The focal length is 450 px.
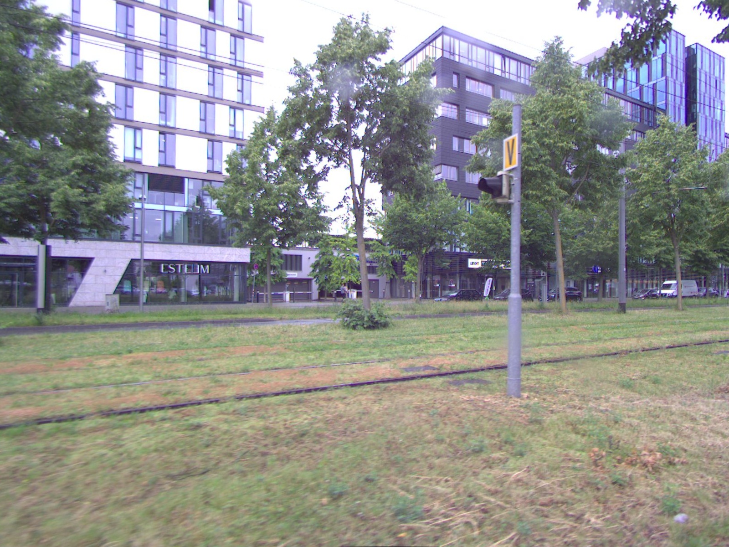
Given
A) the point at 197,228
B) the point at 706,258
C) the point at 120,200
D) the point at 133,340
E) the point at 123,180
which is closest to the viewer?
the point at 133,340

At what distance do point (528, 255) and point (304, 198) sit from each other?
63.9ft

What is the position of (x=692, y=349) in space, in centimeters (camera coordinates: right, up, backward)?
(677, -150, -887)

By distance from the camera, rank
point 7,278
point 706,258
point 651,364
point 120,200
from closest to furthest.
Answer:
point 651,364 → point 120,200 → point 7,278 → point 706,258

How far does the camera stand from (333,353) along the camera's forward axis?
819cm

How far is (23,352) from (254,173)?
1643 cm

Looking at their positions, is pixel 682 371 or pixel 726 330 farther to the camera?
pixel 726 330

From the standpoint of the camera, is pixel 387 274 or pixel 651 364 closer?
pixel 651 364

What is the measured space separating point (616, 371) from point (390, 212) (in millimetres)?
23207

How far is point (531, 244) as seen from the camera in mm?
35748

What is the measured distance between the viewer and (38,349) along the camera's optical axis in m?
8.80

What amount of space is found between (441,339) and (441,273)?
143 feet

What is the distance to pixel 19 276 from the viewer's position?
104ft

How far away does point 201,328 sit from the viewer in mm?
11819

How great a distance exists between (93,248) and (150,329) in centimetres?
2559

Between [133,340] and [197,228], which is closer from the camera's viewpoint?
[133,340]

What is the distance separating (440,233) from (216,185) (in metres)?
13.5

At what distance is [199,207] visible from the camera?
36.9 metres

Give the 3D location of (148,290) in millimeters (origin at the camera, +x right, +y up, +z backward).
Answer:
(-16338, -1256, -35191)

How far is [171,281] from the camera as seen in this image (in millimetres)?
41668

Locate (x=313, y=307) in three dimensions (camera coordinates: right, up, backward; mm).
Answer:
(-2751, -1745, -24487)

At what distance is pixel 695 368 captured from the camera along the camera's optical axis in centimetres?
666

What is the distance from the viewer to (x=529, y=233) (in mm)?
32605
